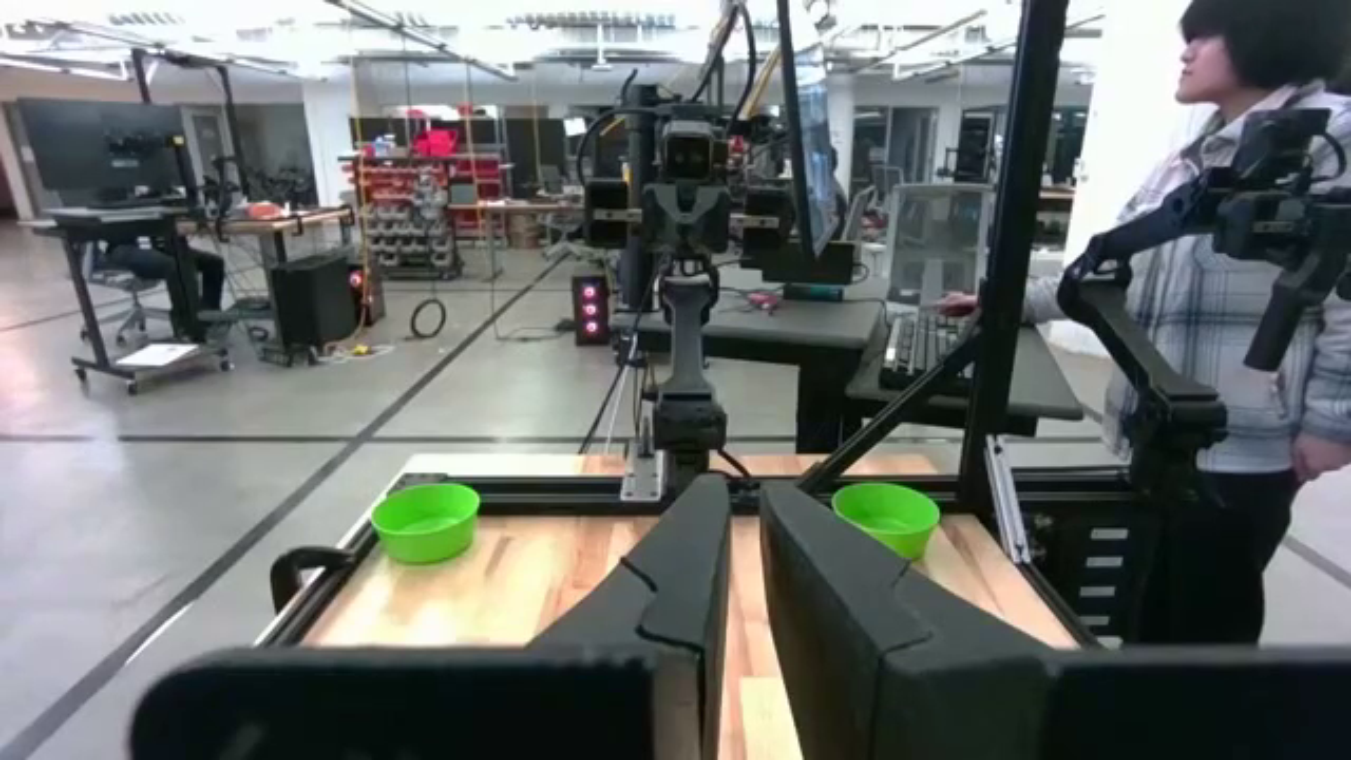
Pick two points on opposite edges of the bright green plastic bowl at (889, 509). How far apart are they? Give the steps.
Actual size ≈ 10.5 cm
Edges: (842, 490), (930, 534)
Size in pixels = √((930 − 842)² + (534 − 490)²) = 98 px
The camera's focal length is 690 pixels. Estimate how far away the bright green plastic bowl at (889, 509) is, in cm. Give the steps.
Distance from the camera = focal length × actual size / size in pixels = 690 × 10.5 / 98 = 73.9 cm
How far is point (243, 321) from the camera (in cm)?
351.1
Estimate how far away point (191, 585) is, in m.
1.804
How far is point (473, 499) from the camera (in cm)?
73.1
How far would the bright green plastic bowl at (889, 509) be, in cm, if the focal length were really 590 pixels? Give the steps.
Distance from the camera = focal length × actual size / size in pixels = 590 × 10.5 / 98 = 63.2 cm
